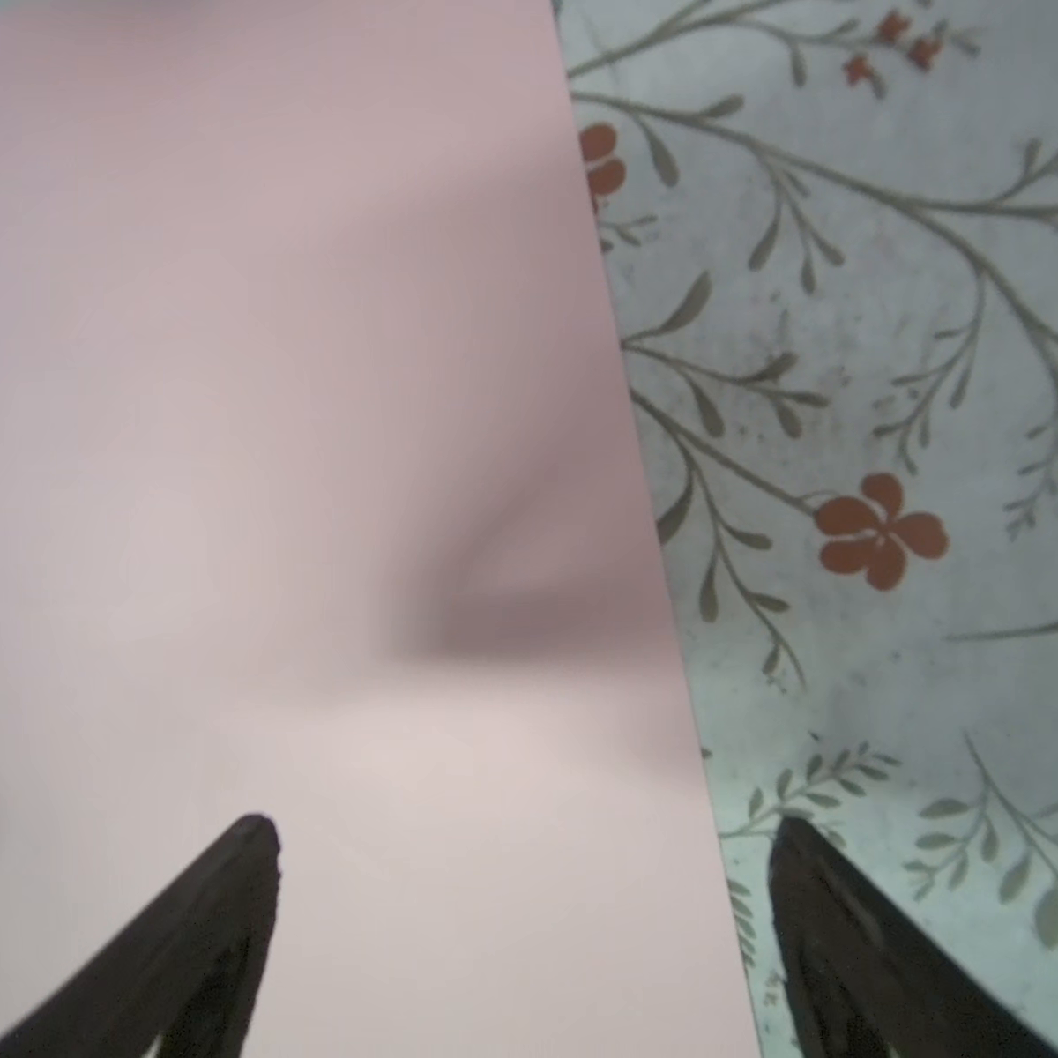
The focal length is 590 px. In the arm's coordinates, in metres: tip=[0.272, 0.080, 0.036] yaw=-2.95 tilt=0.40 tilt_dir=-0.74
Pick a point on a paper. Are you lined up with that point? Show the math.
Paper: pixel (233, 367)
Where the gripper would land: (559, 761)
Gap right in the image ≈ -0.070 m
Gap up in the image ≈ 0.075 m
Image right, in the arm's axes = (cos(yaw), sin(yaw)) = (cos(-2.95), sin(-2.95)) = (-0.982, -0.190)
Image up, in the arm's axes = (-sin(yaw), cos(yaw)) = (0.190, -0.982)
Move = gap right × image right + gap up × image up = -0.070 × (-0.982, -0.190) + 0.075 × (0.190, -0.982) = (0.083, -0.060) m
Goal = tip + move = (0.272, 0.080) + (0.083, -0.060) = (0.355, 0.020) m
Length of the move = √(0.083² + (-0.060)²) = 0.102 m
Lined up (within 0.02 m)? 0.102 ≥ 0.02, so no
